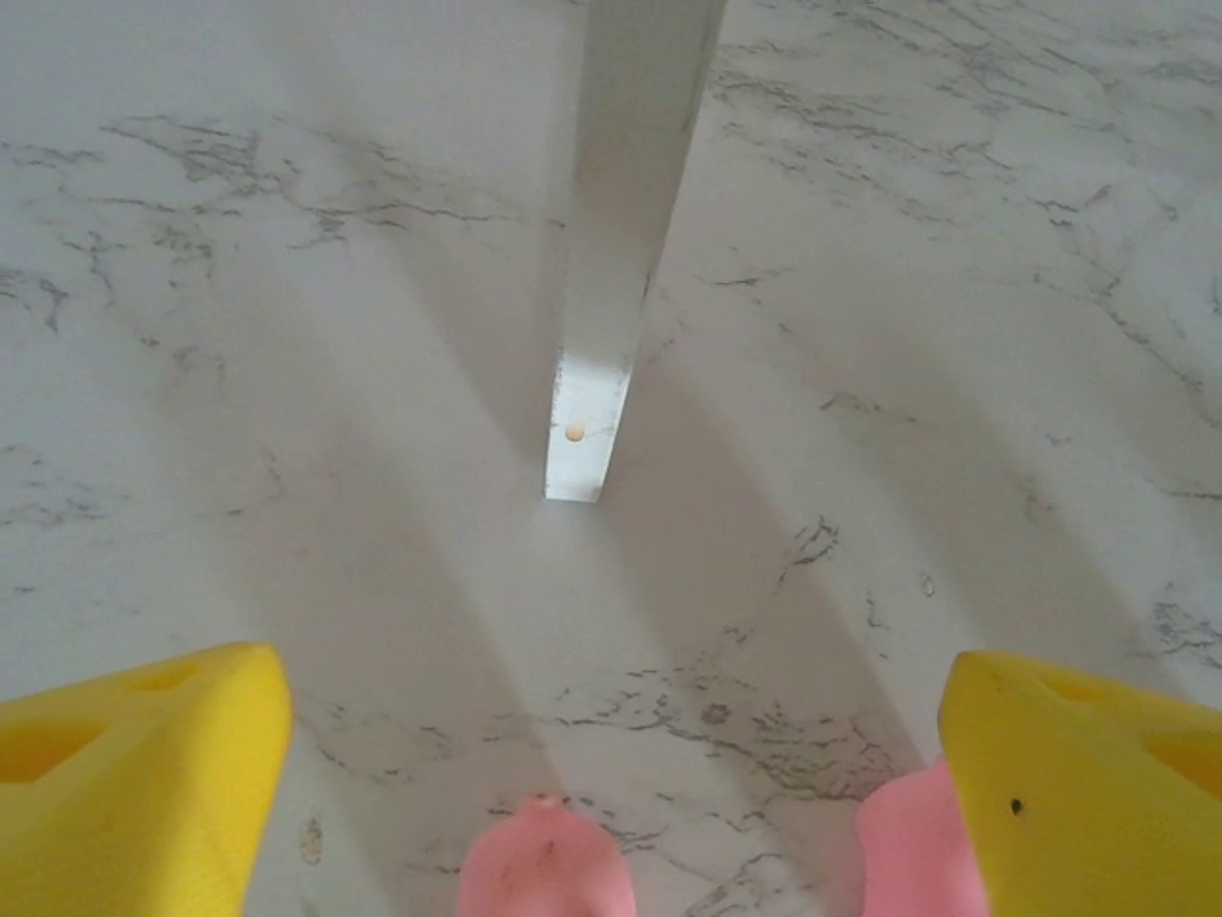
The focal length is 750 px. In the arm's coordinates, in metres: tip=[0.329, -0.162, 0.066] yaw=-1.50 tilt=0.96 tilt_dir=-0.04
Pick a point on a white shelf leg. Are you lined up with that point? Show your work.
White shelf leg: at (646, 46)
Going straight down, the gripper lands at: (571, 726)
Offset right in the image ≈ -0.007 m (as if seen from straight overhead; perspective puts the point's pixel right of the landing spot)
Offset up in the image ≈ 0.050 m
Image right, in the arm's axes = (cos(yaw), sin(yaw)) = (cos(-1.50), sin(-1.50)) = (0.071, -0.997)
Image up, in the arm's axes = (-sin(yaw), cos(yaw)) = (0.997, 0.071)
Move = offset right × image right + offset up × image up = -0.007 × (0.071, -0.997) + 0.050 × (0.997, 0.071) = (0.049, 0.011) m
Target = tip + move = (0.329, -0.162) + (0.049, 0.011) = (0.378, -0.151) m
Distance to move = √(0.049² + 0.011²) = 0.050 m
Lined up (within 0.02 m)? 0.050 ≥ 0.02, so no
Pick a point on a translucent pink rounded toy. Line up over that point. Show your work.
Translucent pink rounded toy: at (541, 864)
Going straight down, the gripper lands at: (571, 726)
Offset right in the image ≈ -0.007 m
Offset up in the image ≈ -0.022 m
Image right, in the arm's axes = (cos(yaw), sin(yaw)) = (cos(-1.50), sin(-1.50)) = (0.071, -0.997)
Image up, in the arm's axes = (-sin(yaw), cos(yaw)) = (0.997, 0.071)
Move = offset right × image right + offset up × image up = -0.007 × (0.071, -0.997) + (-0.022) × (0.997, 0.071) = (-0.022, 0.005) m
Target = tip + move = (0.329, -0.162) + (-0.022, 0.005) = (0.307, -0.157) m
Distance to move = √((-0.022)² + 0.005²) = 0.023 m
Lined up before moving (within 0.02 m)? 0.023 ≥ 0.02, so no
